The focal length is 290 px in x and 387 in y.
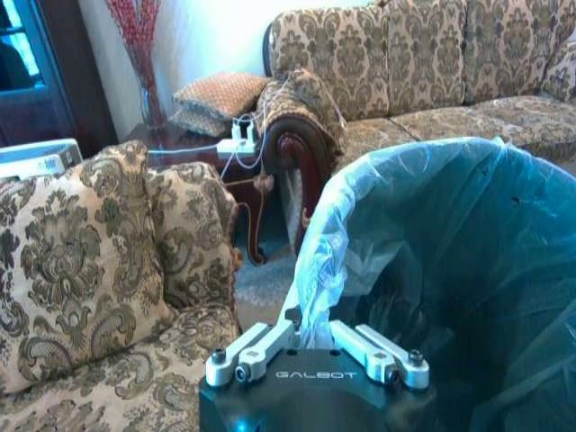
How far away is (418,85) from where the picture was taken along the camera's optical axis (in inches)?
73.46

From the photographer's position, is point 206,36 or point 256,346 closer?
point 256,346

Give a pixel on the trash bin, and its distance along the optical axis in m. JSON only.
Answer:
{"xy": [467, 262], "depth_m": 0.253}

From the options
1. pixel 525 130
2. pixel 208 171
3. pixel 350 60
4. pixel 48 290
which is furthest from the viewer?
pixel 350 60

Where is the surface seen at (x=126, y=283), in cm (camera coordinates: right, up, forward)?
(-40.7, -12.2, 70.8)

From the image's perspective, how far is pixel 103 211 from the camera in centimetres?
70.8

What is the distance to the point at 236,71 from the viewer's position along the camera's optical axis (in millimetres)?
2021

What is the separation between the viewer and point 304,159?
1355 millimetres

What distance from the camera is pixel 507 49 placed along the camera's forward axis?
6.086ft

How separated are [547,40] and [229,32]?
206.5 centimetres

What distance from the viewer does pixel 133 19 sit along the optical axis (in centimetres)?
170.5

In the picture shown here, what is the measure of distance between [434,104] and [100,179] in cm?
188.6

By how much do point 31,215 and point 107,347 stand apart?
0.30m

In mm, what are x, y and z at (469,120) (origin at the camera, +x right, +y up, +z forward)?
(994, 410, 1633)

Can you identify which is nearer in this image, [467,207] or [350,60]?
[467,207]

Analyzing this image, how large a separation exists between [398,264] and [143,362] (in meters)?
0.66

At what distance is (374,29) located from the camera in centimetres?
179.2

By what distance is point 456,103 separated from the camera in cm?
191.0
